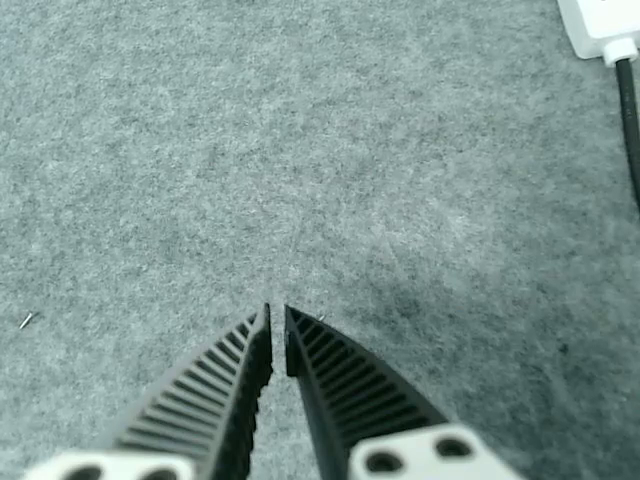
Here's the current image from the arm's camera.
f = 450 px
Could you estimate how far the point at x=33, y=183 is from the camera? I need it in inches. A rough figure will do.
approximately 7 in
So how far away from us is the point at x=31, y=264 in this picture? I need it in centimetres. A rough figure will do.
approximately 18 cm
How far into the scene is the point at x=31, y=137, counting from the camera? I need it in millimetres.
approximately 193 mm
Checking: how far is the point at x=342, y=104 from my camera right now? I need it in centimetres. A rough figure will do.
approximately 17 cm
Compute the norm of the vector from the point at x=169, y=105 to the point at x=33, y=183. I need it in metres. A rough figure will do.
approximately 0.06 m
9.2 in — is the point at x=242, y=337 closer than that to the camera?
yes
